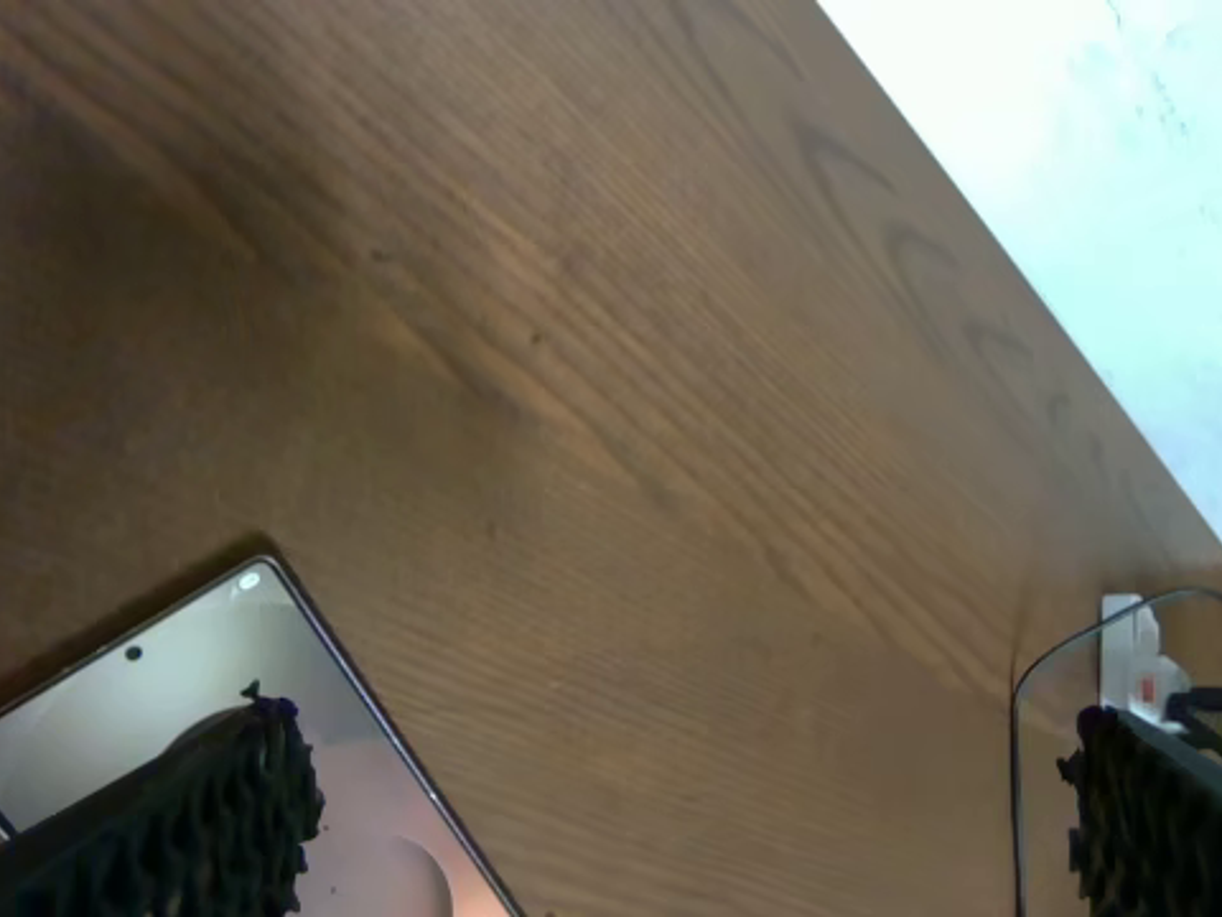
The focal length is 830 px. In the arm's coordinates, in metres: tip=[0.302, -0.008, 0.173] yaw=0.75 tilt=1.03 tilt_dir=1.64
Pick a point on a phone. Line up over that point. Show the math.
Phone: at (393, 857)
Spot straight below the gripper: (203, 713)
Gap right in the picture ≈ 0.057 m
Gap up in the picture ≈ -0.041 m
Picture right, in the arm's axes = (cos(yaw), sin(yaw)) = (cos(0.75), sin(0.75)) = (0.732, 0.682)
Picture up, in the arm's axes = (-sin(yaw), cos(yaw)) = (-0.682, 0.732)
Move = gap right × picture right + gap up × picture up = 0.057 × (0.732, 0.682) + (-0.041) × (-0.682, 0.732) = (0.070, 0.009) m
Target = tip + move = (0.302, -0.008) + (0.070, 0.009) = (0.372, 0.001) m
Distance to move = √(0.070² + 0.009²) = 0.071 m
Already lined up (within 0.02 m)? 0.071 ≥ 0.02, so no
